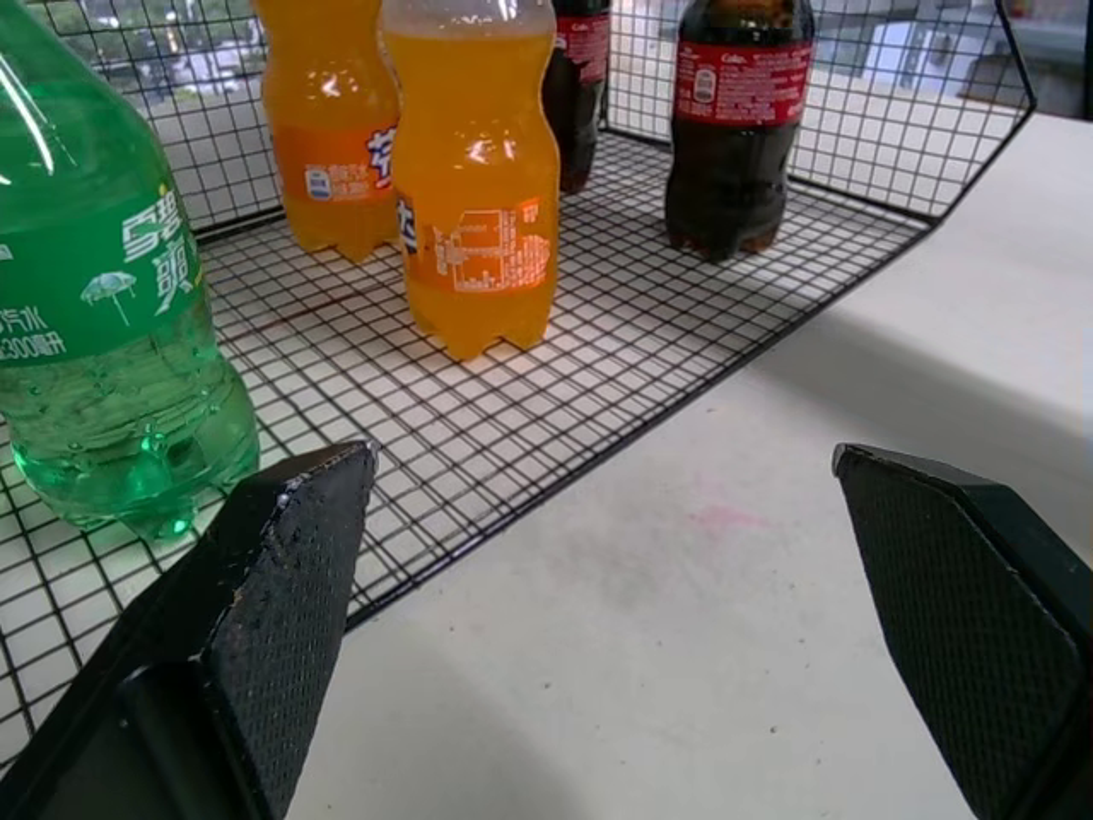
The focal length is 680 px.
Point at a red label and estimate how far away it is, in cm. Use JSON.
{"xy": [726, 84], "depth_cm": 29.2}
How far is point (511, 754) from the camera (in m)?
0.150
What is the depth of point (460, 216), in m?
0.230
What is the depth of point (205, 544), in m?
0.067
